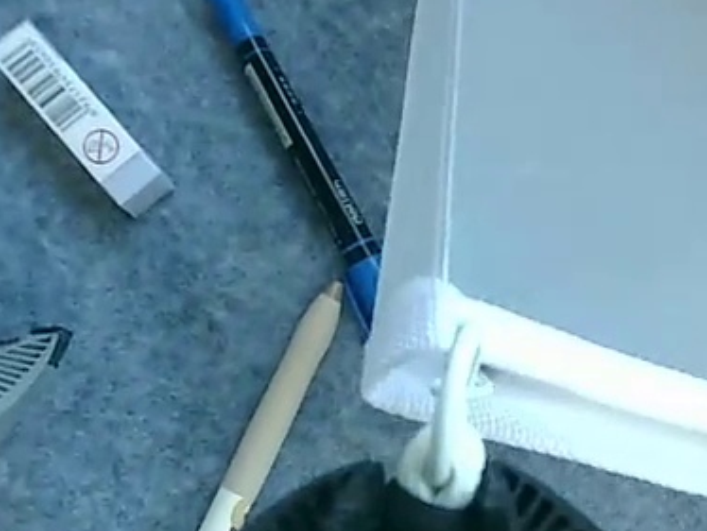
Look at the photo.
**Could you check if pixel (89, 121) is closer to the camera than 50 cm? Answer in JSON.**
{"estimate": true}

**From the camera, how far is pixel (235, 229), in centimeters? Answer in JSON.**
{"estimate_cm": 26.7}

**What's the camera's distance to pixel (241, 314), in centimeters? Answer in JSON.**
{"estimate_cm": 26.2}

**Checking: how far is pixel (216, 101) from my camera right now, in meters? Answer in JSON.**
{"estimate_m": 0.274}

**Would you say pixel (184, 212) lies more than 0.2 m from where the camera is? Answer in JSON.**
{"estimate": true}

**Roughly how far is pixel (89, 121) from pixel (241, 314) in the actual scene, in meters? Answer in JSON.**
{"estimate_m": 0.068}

